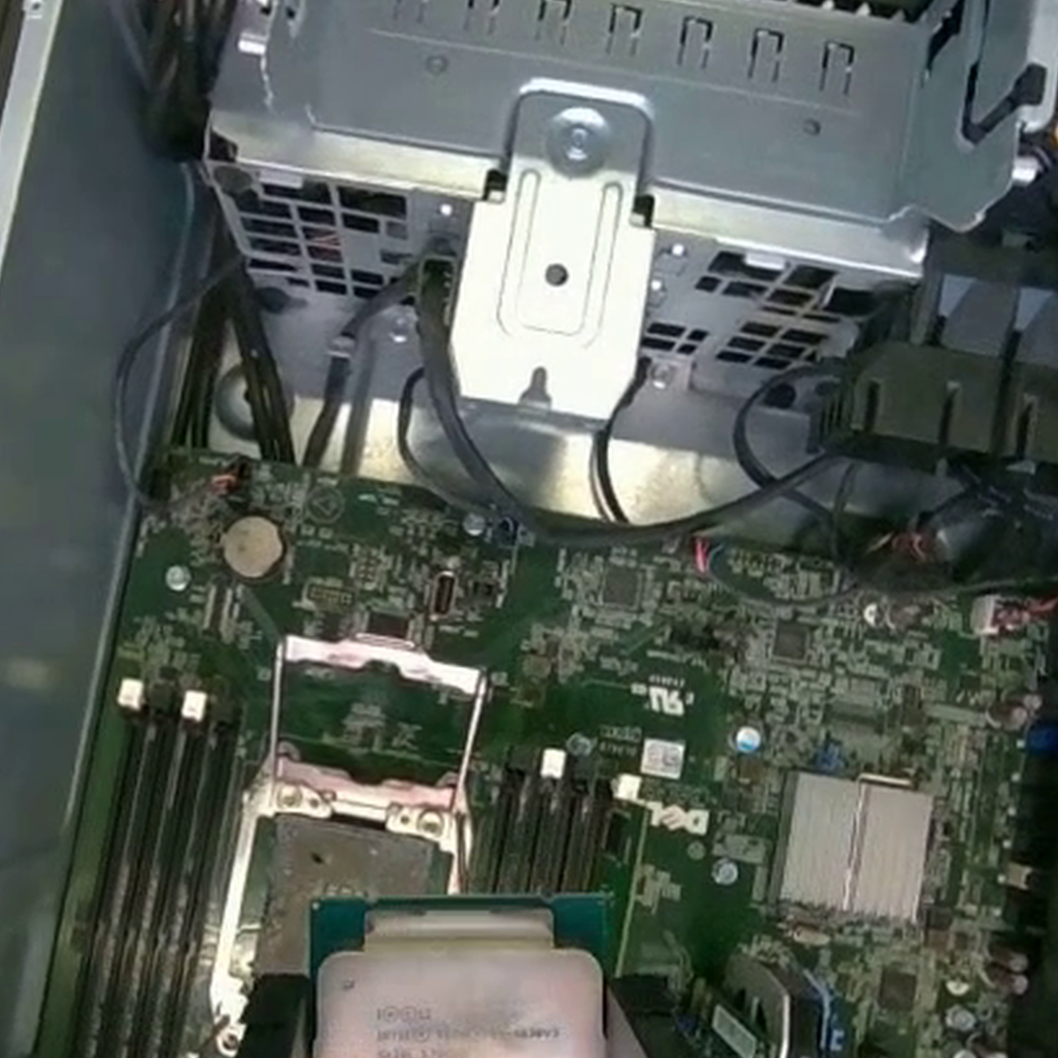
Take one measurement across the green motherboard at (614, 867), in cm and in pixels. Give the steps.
True size ≈ 29.9 cm
Edges: (89, 775), (991, 933)
Apparent size = √((991 - 89)² + (933 - 775)²) = 916 px
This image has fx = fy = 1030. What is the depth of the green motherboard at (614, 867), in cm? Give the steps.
Depth = focal length · true size / apparent size = 1030 · 29.9 / 916 = 33.6 cm
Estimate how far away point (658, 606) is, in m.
0.341
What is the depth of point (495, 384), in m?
0.264
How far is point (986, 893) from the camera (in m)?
0.331
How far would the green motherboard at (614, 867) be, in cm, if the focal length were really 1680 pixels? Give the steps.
Depth = focal length · true size / apparent size = 1680 · 29.9 / 916 = 54.8 cm
